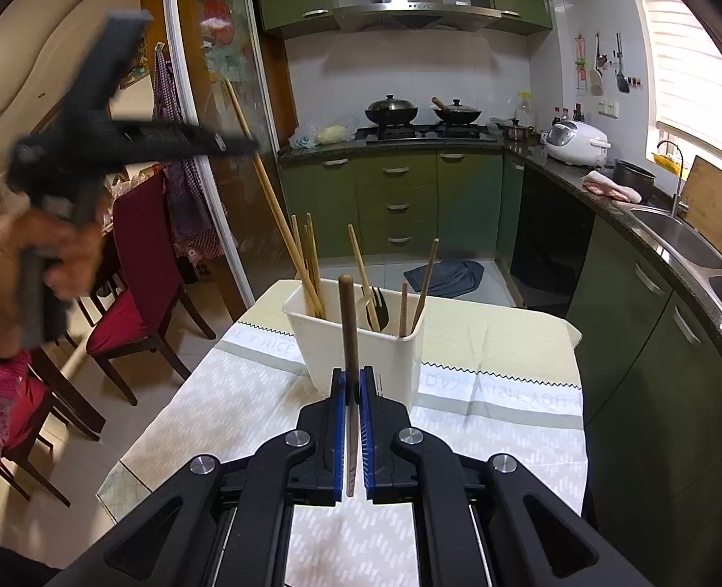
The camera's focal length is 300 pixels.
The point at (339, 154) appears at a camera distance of 1.55 m.
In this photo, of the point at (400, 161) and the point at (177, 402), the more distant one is the point at (400, 161).
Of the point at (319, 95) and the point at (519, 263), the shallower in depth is the point at (519, 263).
